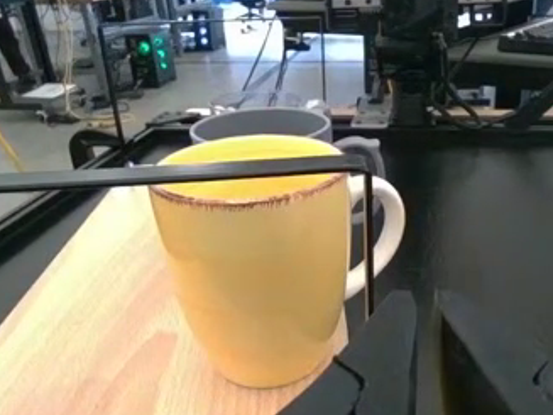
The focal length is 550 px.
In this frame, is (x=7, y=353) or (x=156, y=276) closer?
(x=7, y=353)

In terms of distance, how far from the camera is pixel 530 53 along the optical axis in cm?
88.6

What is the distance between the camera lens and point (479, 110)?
0.77m

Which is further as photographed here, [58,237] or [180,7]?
[180,7]

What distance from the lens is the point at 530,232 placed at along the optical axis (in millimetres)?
463

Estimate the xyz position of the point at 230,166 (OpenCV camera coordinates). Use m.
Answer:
(-0.012, -0.011, 0.154)

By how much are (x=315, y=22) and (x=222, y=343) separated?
981mm

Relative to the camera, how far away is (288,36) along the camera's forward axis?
124.3 cm

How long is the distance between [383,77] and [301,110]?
1.311 feet

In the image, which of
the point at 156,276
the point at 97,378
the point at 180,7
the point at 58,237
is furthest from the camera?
the point at 180,7

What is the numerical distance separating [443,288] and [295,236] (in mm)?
223

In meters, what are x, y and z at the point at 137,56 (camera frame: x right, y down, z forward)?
(-1.038, -1.158, 4.495)

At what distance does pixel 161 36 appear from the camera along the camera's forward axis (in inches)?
180.15

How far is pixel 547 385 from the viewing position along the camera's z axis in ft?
0.20

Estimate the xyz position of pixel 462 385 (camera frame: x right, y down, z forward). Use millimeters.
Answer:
(28, 27, 78)

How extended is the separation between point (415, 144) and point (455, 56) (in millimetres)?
371

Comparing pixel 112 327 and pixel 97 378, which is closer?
pixel 97 378

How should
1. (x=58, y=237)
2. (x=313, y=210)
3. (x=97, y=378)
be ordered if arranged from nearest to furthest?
(x=313, y=210)
(x=97, y=378)
(x=58, y=237)

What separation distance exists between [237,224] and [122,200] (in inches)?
11.23

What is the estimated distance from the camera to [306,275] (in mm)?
231

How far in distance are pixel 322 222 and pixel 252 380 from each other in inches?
3.56

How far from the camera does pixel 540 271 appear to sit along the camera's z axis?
40.8cm

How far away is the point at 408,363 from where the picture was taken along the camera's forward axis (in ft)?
0.24
